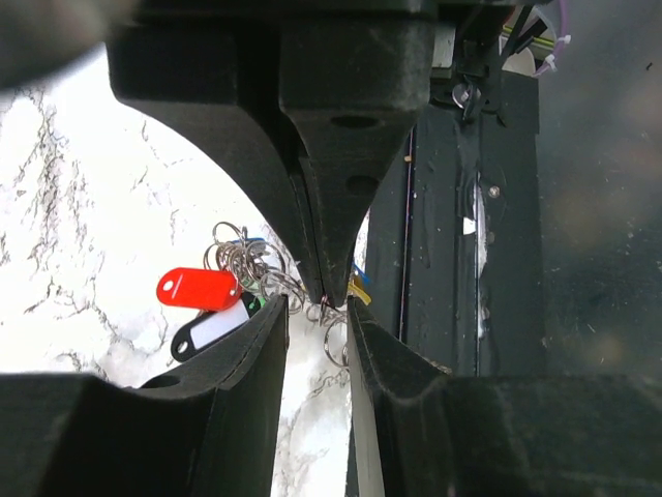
<question>How close are the fingertips to the red tag, distance-wise?</question>
<answer>77 millimeters</answer>
